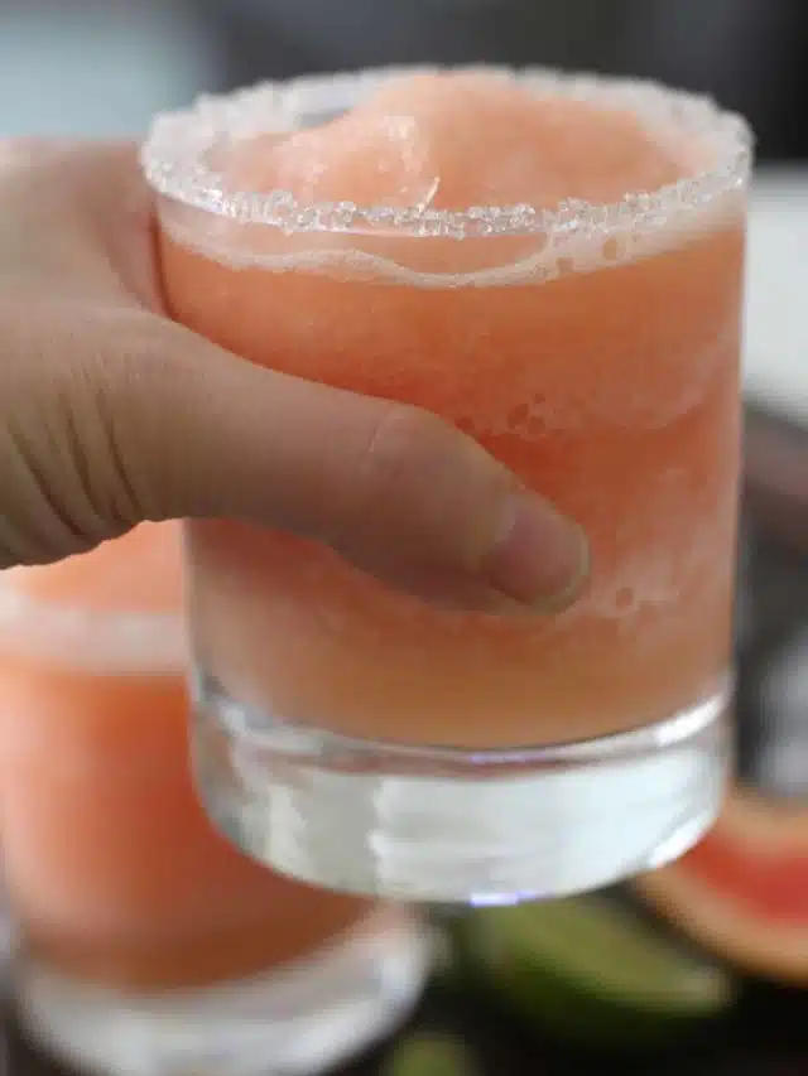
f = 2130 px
What's the z-distance of the glass at column 547, row 399 from the camera?
a: 40 centimetres b: 58 centimetres c: 27 centimetres
-> c
Could you tell me the width of the glass at column 547, row 399?
a: 7 centimetres b: 4 centimetres
-> a
Looking at this picture, how long is the glass at column 547, row 399?
a: 7 centimetres b: 19 centimetres c: 32 centimetres d: 11 centimetres
-> d
Actual length of the thick glass base at column 460, row 804, please.
a: 5 centimetres b: 7 centimetres
-> b
Estimate how far the glass at column 547, row 399 lies from the thick glass base at column 460, row 804 in the physical scene.
a: 6 centimetres b: 13 centimetres
-> a
From where this photo was taken, how far away is the thick glass base at column 460, row 804?
a: 29 centimetres b: 18 centimetres
-> a
